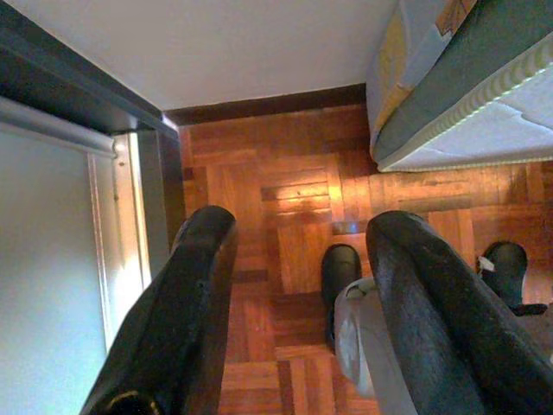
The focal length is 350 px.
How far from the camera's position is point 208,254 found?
7.3 centimetres

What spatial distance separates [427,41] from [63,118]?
44.8cm

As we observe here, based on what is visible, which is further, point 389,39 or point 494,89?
point 389,39

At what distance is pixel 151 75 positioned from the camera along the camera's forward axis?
0.461 m

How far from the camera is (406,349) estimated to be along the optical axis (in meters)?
0.079

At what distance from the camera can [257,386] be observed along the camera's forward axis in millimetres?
669

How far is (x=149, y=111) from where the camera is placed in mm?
568

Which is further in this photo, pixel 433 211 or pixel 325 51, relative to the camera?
pixel 433 211

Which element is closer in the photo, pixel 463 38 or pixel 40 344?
pixel 463 38

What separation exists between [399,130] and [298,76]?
19.7 cm

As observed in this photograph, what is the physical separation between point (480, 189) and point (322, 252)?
0.308 m

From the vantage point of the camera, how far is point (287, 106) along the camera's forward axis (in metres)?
0.647

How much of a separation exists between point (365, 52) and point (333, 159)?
0.760 feet

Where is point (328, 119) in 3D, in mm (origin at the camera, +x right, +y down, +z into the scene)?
(96, -165, 659)

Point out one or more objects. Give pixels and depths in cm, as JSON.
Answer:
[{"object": "dark baseboard", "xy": [259, 105], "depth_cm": 63.9}]

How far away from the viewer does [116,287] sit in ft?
1.832

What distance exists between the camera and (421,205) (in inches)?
25.34

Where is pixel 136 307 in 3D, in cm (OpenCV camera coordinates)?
(-2.6, 1.8, 6.4)
